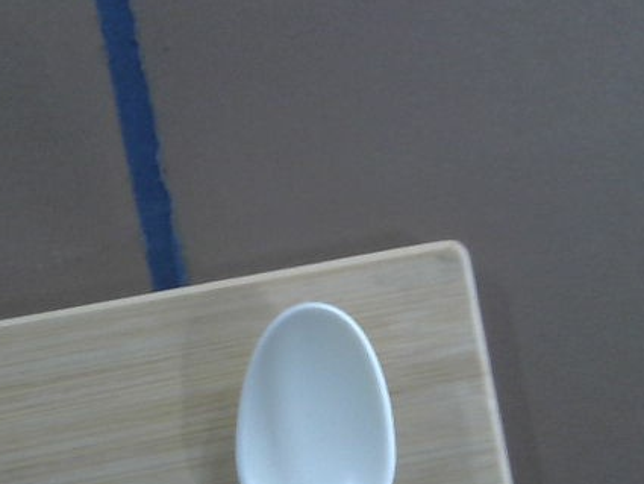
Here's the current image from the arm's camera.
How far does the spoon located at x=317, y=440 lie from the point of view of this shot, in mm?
That's 149 mm.
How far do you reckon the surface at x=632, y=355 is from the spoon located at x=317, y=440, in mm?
About 100 mm, straight-line.
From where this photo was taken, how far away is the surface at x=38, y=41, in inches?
It's 7.6 in away.
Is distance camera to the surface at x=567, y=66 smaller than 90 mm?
nope
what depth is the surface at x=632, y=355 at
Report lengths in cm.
Around 19.9 cm.
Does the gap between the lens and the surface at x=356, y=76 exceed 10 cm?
yep
